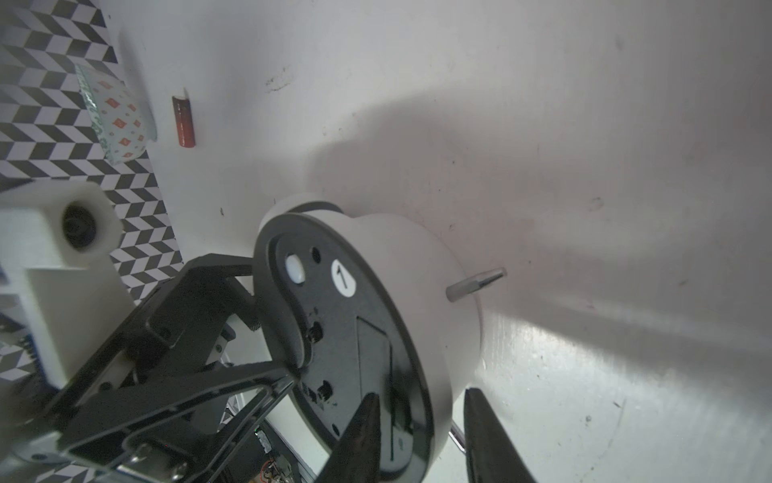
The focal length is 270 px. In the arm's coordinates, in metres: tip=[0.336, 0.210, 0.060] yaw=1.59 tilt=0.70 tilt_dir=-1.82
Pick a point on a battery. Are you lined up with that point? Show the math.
Battery: at (183, 121)
Going straight down, the gripper lands at: (405, 406)
Gap right in the image ≈ -0.342 m
Gap up in the image ≈ 0.119 m
Image right, in the arm's axes = (cos(yaw), sin(yaw)) = (cos(1.59), sin(1.59)) = (-0.019, 1.000)
Image up, in the arm's axes = (-sin(yaw), cos(yaw)) = (-1.000, -0.019)
Move = gap right × image right + gap up × image up = -0.342 × (-0.019, 1.000) + 0.119 × (-1.000, -0.019) = (-0.113, -0.344) m
Target = tip + move = (0.336, 0.210) + (-0.113, -0.344) = (0.223, -0.134) m
Length of the move = √((-0.113)² + (-0.344)²) = 0.362 m
Lined up (within 0.02 m)? 0.362 ≥ 0.02, so no
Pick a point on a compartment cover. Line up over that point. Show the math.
Compartment cover: at (374, 364)
Going straight down, the gripper lands at: (405, 406)
Gap right in the image ≈ -0.011 m
Gap up in the image ≈ 0.013 m
Image right, in the arm's axes = (cos(yaw), sin(yaw)) = (cos(1.59), sin(1.59)) = (-0.019, 1.000)
Image up, in the arm's axes = (-sin(yaw), cos(yaw)) = (-1.000, -0.019)
Move = gap right × image right + gap up × image up = -0.011 × (-0.019, 1.000) + 0.013 × (-1.000, -0.019) = (-0.013, -0.011) m
Target = tip + move = (0.336, 0.210) + (-0.013, -0.011) = (0.323, 0.199) m
Length of the move = √((-0.013)² + (-0.011)²) = 0.017 m
Lined up before the move (within 0.02 m)? 0.017 < 0.02, so yes
